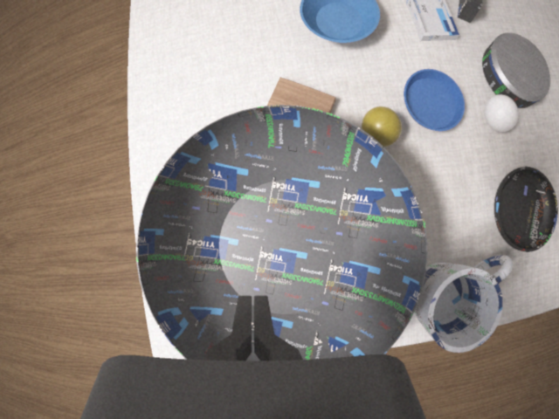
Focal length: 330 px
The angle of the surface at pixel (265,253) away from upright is 90 degrees.
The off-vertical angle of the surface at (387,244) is 41 degrees.
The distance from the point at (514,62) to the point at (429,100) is 12 cm.
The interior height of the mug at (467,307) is 7 cm.
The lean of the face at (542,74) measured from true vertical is 90 degrees.
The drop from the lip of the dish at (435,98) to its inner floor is 1 cm.
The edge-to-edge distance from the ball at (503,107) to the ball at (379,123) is 10 cm.
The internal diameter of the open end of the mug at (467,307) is 6 cm.
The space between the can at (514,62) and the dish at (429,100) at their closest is 5 cm.
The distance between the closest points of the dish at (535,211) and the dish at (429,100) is 8 cm.
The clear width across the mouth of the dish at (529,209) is 8 cm.
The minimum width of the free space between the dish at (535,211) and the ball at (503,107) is 4 cm.
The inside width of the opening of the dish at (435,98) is 7 cm.
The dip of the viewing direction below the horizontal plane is 83 degrees.
